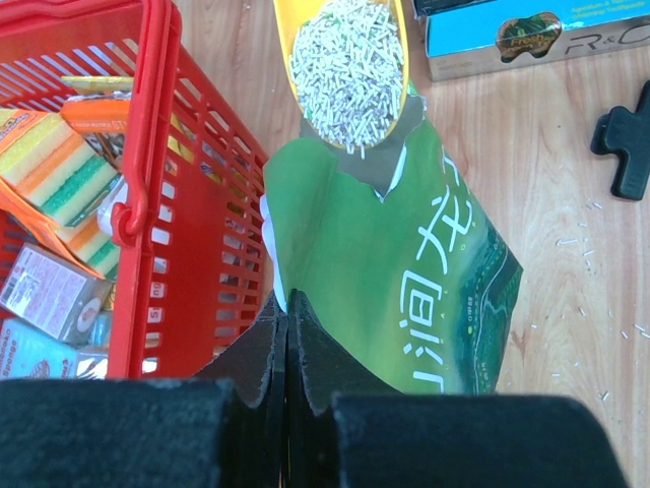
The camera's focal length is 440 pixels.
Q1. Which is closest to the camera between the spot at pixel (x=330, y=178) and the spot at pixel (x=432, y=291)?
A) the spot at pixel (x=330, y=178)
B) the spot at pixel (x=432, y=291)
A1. A

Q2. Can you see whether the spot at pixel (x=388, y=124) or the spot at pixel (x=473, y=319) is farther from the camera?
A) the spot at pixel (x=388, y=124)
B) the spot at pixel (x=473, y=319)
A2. B

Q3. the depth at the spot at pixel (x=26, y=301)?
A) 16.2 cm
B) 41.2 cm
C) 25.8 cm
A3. B

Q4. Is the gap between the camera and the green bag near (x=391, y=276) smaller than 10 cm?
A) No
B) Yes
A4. A

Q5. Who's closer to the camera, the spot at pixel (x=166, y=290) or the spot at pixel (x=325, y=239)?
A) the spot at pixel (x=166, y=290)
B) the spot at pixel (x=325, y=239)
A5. B

